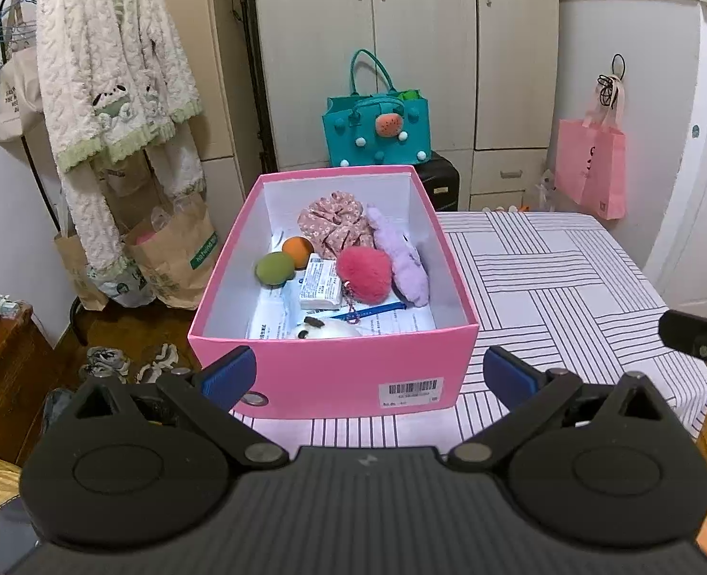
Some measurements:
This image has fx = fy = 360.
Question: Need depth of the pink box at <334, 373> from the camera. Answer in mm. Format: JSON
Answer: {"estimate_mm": 242}

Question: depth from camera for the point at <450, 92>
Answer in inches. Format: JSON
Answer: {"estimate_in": 39.4}

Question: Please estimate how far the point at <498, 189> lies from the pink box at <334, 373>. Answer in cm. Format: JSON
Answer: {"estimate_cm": 124.7}

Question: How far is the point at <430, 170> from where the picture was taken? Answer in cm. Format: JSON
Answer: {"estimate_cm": 97.5}

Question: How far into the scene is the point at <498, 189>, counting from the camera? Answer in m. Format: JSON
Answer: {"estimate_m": 1.260}

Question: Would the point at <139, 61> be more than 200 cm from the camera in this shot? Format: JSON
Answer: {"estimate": false}

